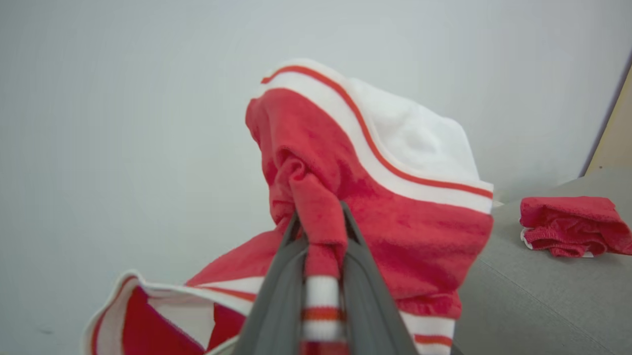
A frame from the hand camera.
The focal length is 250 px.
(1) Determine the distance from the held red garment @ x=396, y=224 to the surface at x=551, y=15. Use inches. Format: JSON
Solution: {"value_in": 43.6}
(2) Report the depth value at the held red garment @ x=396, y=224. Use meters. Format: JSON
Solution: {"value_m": 0.118}
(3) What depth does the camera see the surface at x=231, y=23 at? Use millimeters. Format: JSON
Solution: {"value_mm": 456}
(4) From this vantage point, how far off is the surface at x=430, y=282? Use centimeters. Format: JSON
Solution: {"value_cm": 11.0}
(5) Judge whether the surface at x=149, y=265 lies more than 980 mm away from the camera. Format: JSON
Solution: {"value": false}
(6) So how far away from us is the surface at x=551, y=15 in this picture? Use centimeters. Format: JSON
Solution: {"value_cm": 75.9}
